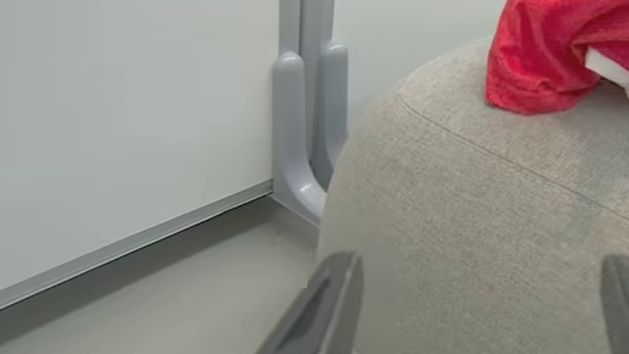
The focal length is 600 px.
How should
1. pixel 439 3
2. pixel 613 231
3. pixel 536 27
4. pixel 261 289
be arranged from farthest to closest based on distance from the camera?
pixel 439 3, pixel 261 289, pixel 536 27, pixel 613 231

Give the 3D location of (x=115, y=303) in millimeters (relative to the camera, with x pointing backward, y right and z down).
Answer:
(-690, -208, 137)

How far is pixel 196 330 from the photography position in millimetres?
660

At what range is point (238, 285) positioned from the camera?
28.32 inches

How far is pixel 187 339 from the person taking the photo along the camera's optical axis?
25.50 inches

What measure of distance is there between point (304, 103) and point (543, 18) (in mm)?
397

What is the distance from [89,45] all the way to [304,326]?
50.7 cm

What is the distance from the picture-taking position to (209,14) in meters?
0.610

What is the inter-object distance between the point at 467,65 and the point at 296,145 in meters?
0.332

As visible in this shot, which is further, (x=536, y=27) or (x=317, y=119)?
(x=317, y=119)

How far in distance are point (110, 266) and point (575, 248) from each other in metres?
0.564

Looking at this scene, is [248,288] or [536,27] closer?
[536,27]

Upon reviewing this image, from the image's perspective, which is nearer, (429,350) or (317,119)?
(429,350)

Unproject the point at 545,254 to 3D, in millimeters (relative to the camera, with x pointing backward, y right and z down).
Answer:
(-335, 137, 45)

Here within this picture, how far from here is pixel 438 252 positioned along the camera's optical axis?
38.6cm

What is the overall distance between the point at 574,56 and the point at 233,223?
0.539 meters

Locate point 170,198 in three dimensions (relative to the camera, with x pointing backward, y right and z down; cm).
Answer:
(-67.4, -14.5, 2.4)

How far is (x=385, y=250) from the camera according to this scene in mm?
421

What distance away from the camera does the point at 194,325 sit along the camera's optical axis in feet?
2.183

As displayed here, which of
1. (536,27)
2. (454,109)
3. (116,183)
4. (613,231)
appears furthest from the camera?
(116,183)

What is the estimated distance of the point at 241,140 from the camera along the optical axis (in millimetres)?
706

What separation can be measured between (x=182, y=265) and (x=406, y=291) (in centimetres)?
39.5

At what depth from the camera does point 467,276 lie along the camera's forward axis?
371 mm
